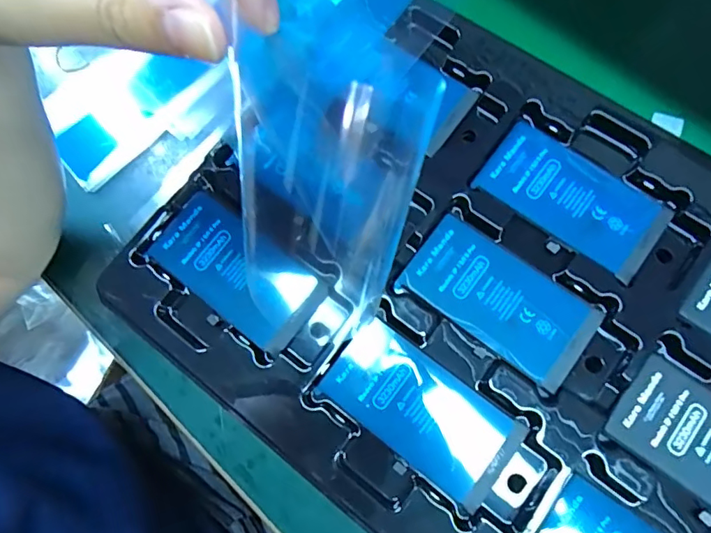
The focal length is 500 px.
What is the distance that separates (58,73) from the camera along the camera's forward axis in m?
0.411

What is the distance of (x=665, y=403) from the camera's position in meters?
0.213

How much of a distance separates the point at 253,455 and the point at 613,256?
0.779 ft

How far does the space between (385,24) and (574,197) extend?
0.136 meters

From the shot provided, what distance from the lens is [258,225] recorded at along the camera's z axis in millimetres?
244

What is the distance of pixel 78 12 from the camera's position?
0.121 m

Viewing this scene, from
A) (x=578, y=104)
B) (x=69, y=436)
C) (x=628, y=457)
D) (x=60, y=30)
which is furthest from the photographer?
(x=69, y=436)

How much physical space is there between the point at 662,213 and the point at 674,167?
2.3 cm

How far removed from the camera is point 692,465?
207mm

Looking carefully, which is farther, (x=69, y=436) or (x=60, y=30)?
(x=69, y=436)

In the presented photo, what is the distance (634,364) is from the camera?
0.217m

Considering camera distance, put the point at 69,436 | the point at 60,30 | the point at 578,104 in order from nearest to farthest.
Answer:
the point at 60,30 → the point at 578,104 → the point at 69,436

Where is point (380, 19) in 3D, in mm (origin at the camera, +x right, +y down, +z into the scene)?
(14, -131, 265)

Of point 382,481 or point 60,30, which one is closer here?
point 60,30

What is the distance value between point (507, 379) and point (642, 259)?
0.275 feet

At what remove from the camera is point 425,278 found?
0.775 feet

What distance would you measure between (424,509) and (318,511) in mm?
116

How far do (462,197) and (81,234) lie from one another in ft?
0.923

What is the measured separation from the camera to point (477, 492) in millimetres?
213

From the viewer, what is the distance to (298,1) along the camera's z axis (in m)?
0.227

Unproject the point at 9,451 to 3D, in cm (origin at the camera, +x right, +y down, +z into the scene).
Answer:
(-16.8, 9.0, 24.2)

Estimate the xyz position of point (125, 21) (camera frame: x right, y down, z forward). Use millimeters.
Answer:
(-56, -59, 120)
